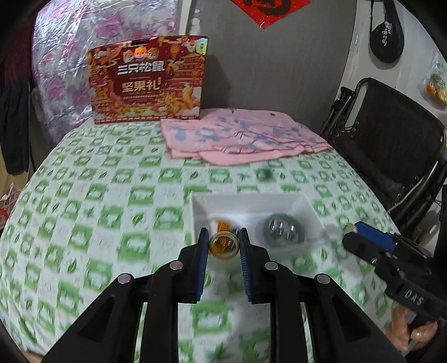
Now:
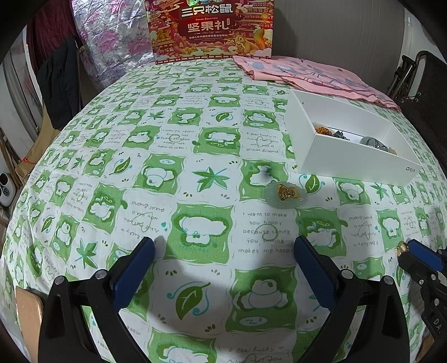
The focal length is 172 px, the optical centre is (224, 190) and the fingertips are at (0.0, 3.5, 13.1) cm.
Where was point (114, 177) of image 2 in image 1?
[68, 276]
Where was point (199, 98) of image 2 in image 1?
[121, 192]
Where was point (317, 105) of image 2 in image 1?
[216, 202]
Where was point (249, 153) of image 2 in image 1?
[156, 259]
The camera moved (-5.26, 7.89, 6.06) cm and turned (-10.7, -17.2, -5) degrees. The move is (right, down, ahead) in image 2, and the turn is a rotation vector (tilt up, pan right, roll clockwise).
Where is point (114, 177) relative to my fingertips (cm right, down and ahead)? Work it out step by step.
Match in image 1: (68, 276)
Lens distortion: too large to triangulate
Depth by eye ≈ 14.7 cm
Right of the camera ≈ -11.1 cm
Down from the camera ≈ -1.3 cm
Offset = (right, down, depth) − fingertips = (-11.1, -1.3, 14.7) − (0.0, 3.5, 13.1) = (-11.1, -4.8, 1.6) cm
Between the fingers? no
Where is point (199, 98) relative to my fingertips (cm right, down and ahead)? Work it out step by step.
Match in image 1: (121, 192)
Lens distortion: too large to triangulate
Depth by eye ≈ 23.2 cm
Right of the camera ≈ -3.8 cm
Down from the camera ≈ -13.9 cm
Offset = (right, down, depth) − fingertips = (-3.8, -13.9, 23.2) − (0.0, 3.5, 13.1) = (-3.8, -17.4, 10.1) cm
Between the fingers? no
